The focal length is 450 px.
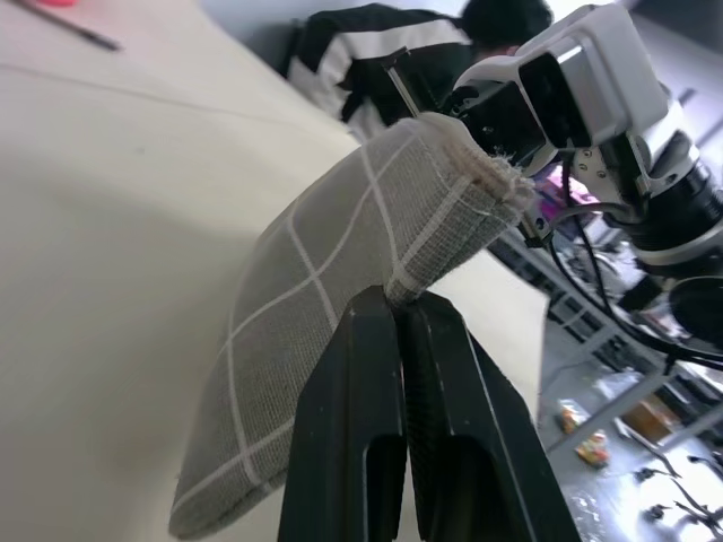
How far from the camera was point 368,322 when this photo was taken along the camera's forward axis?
7.3cm

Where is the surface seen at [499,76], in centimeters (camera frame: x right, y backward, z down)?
(6.3, -19.7, -8.7)

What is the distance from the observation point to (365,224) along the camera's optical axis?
0.12m

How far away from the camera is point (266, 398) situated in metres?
0.11

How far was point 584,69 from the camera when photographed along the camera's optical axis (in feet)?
0.53

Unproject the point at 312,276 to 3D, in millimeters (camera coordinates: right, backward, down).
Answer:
(-14, -131, 1)

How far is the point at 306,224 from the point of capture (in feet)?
0.49

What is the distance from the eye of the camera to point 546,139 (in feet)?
0.65

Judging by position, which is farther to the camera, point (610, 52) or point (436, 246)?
point (610, 52)

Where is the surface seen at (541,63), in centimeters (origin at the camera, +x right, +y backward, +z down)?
(7.0, -17.1, -8.1)

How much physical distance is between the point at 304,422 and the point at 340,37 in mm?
900

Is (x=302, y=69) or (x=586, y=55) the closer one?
(x=586, y=55)

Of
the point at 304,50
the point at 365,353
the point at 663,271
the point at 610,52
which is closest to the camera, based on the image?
the point at 365,353

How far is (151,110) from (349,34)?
0.63m

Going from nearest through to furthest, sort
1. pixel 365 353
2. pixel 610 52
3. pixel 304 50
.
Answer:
pixel 365 353 < pixel 610 52 < pixel 304 50

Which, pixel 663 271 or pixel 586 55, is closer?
pixel 586 55

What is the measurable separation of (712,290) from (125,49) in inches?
18.65

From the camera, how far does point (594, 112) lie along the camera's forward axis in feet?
0.56

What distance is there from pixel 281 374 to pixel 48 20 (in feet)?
1.21

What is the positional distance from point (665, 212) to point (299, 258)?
236mm

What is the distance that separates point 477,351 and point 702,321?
0.29 m

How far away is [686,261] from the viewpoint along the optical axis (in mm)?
276

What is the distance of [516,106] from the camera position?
19.3 cm
